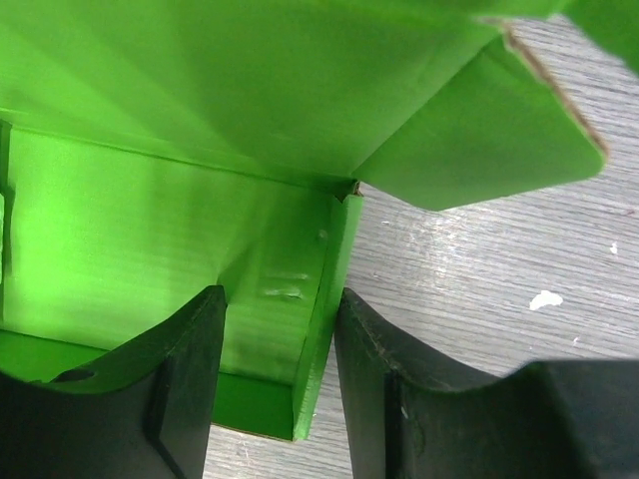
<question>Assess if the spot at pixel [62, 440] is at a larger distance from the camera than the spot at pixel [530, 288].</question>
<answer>Nope</answer>
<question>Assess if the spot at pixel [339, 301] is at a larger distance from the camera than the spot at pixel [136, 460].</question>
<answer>Yep</answer>
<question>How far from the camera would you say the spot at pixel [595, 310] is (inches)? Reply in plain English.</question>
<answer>The scene depth at the spot at pixel [595, 310] is 6.2 inches.</answer>
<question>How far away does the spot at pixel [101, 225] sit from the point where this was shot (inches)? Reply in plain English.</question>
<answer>In this image, the depth of the spot at pixel [101, 225] is roughly 5.6 inches.</answer>
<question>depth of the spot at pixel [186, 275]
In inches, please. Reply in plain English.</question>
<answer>Looking through the camera, the spot at pixel [186, 275] is about 5.8 inches away.</answer>
